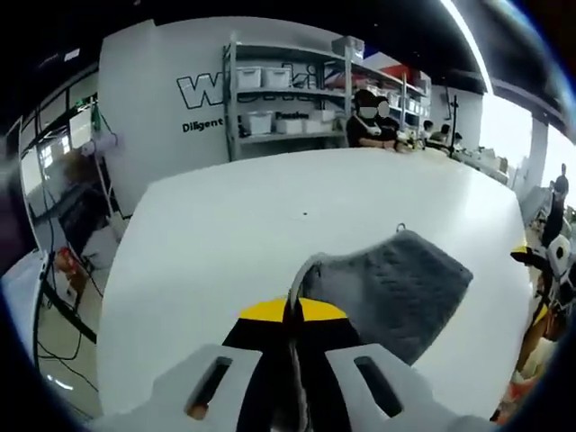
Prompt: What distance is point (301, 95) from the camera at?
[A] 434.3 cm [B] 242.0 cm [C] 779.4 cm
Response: B

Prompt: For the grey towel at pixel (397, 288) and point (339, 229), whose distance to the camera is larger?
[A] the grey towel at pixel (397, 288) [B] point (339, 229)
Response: B

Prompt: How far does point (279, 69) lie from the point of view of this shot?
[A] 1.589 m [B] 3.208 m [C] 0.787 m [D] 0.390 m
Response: A

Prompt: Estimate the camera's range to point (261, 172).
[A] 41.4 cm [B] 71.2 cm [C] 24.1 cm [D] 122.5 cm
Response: B

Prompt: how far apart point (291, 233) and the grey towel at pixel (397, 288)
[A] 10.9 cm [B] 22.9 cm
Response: B

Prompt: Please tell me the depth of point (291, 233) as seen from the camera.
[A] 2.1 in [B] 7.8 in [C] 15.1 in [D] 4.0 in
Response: C

